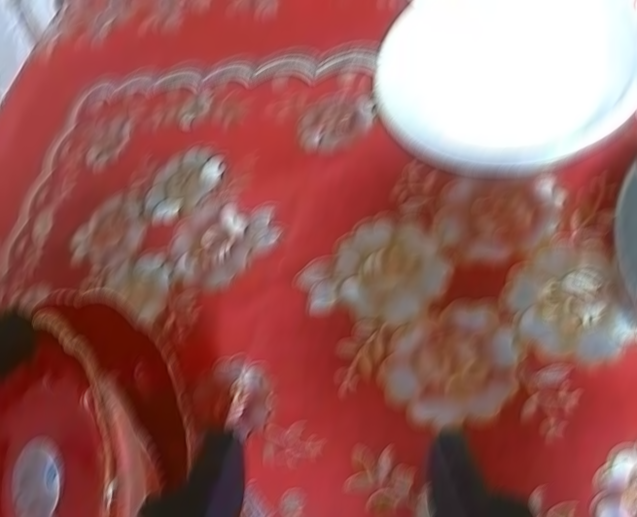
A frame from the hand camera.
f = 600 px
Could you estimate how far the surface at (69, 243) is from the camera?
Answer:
About 16.3in.
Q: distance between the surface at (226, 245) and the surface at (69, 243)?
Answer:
About 5.9in.
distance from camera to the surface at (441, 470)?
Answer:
About 4.3in.
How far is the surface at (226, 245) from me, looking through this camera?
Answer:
About 13.4in.
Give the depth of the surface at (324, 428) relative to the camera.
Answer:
About 10.5in.
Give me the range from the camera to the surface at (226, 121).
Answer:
About 15.2in.
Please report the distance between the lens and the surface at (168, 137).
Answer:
About 16.1in.
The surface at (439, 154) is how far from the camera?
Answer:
About 9.8in.
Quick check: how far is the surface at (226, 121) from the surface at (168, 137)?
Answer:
About 1.9in.
